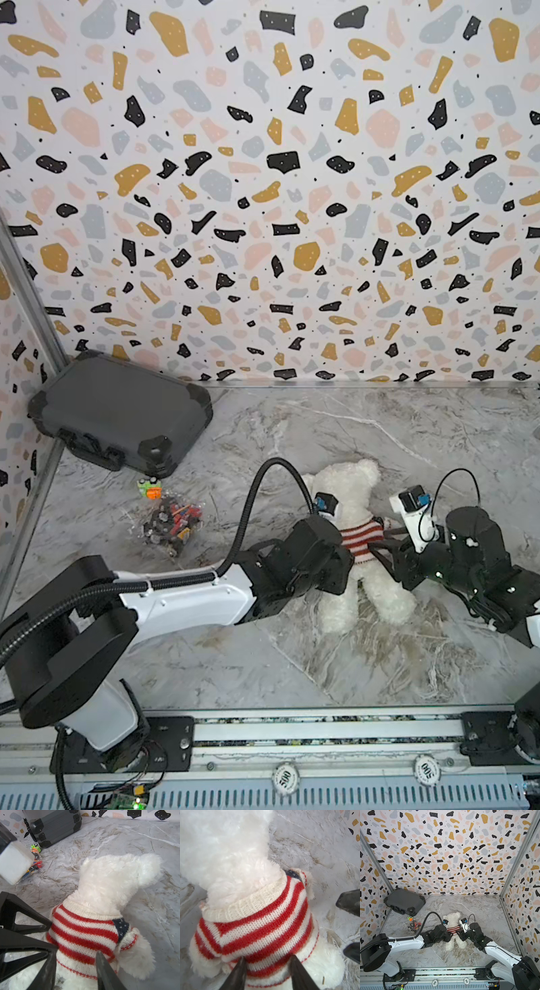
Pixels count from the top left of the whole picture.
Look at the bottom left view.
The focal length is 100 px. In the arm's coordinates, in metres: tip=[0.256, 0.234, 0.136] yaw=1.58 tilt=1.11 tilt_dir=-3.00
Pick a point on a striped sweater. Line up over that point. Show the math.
Striped sweater: at (82, 934)
Spot straight below the gripper: (83, 961)
Gap right in the picture ≈ 0.002 m
Gap up in the picture ≈ 0.028 m
Picture right, in the arm's axes = (cos(yaw), sin(yaw)) = (cos(1.58), sin(1.58)) = (-0.009, 1.000)
Picture up, in the arm's axes = (-sin(yaw), cos(yaw)) = (-1.000, -0.009)
Move = gap right × picture right + gap up × picture up = 0.002 × (-0.009, 1.000) + 0.028 × (-1.000, -0.009) = (-0.028, 0.002) m
Target = tip + move = (0.256, 0.234) + (-0.028, 0.002) = (0.228, 0.236) m
Distance to move = √((-0.028)² + 0.002²) = 0.028 m
Lined up before the move (within 0.02 m)? 0.028 ≥ 0.02, so no
